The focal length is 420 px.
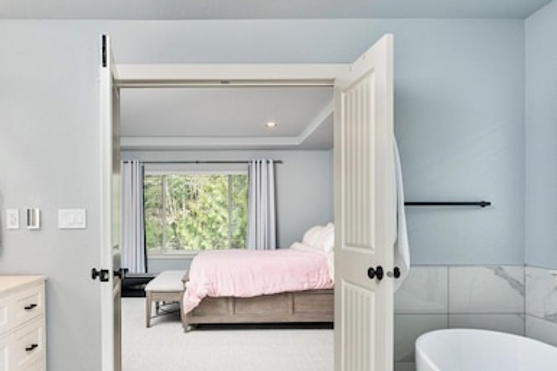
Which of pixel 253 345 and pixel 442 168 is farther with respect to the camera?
pixel 253 345

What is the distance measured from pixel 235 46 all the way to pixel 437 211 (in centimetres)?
160

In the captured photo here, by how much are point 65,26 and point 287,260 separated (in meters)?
3.09

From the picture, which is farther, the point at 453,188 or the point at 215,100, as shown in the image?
the point at 215,100

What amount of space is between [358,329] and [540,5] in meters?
2.11

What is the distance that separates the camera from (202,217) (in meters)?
7.29

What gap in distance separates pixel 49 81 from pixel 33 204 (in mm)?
758

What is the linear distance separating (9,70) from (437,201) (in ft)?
9.00

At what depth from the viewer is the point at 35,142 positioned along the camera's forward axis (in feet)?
8.08

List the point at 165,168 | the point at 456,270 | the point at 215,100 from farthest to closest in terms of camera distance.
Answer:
the point at 165,168, the point at 215,100, the point at 456,270

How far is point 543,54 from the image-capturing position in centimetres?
271

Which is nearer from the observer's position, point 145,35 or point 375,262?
point 375,262

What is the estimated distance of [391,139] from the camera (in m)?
2.09

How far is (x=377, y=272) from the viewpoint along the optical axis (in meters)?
2.07

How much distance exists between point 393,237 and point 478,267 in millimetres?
990

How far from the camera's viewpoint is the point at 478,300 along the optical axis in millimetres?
2709

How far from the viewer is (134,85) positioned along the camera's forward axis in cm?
257

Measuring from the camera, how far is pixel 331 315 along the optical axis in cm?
450

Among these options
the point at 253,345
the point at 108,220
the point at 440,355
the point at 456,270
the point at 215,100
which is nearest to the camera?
the point at 108,220

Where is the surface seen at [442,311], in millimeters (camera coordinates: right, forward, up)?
(995, 2675, -782)

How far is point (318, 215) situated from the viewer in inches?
290

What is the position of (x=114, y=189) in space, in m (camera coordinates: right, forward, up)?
(-0.81, 2.01, -0.02)

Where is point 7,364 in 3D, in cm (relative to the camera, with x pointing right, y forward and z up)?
(-138, 194, -91)
